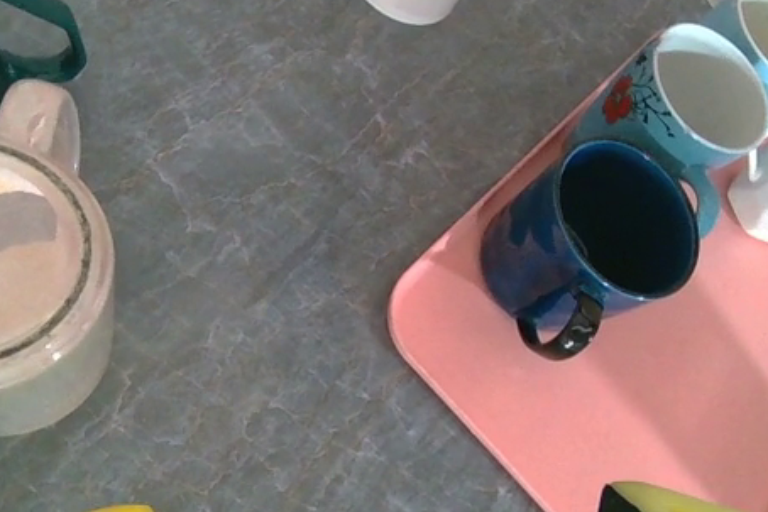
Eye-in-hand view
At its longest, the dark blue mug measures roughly 116 mm.
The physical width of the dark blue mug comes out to 78 mm.
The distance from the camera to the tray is 425 mm.
